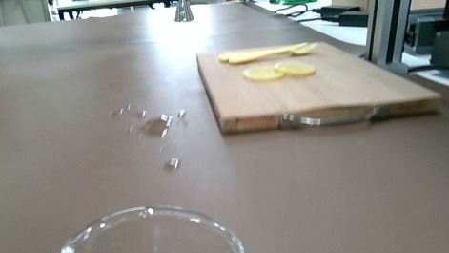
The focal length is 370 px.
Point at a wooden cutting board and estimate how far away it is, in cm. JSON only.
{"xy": [334, 93], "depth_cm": 42.7}
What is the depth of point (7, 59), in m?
0.894
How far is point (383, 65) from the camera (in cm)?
54.4
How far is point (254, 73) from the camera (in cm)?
51.2
